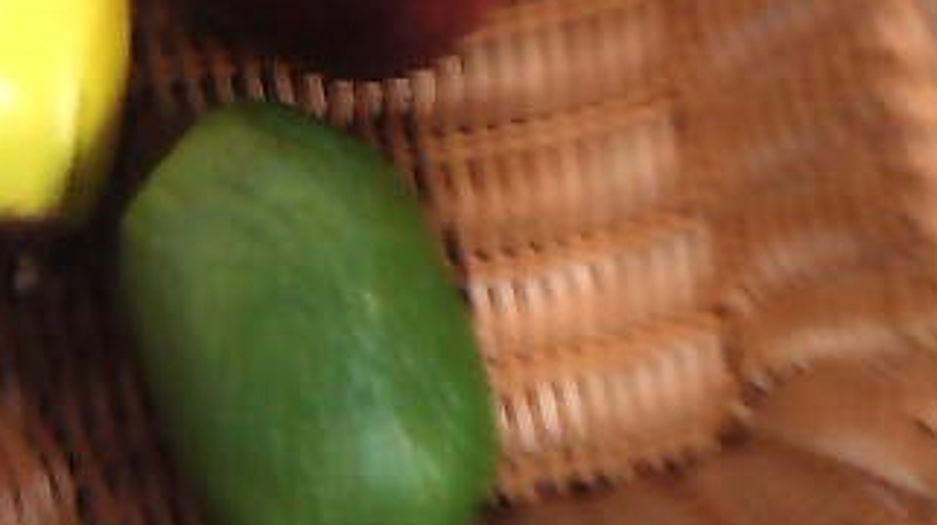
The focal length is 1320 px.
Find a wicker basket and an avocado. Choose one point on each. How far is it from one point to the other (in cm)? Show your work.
Wicker basket: at (702, 173), depth ~ 26.4 cm
Avocado: at (307, 348), depth ~ 19.7 cm
Offset in the image plane ~ 7.3 cm
Depth offset = 26.4 - 19.7 = 6.7 cm
Total distance = sqrt(offset in the image plane**2 + depth offset**2) = sqrt(7.3**2 + 6.7**2) = 9.9 cm
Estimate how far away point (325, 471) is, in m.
0.200
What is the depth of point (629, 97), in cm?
26.5
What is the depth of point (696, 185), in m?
0.265
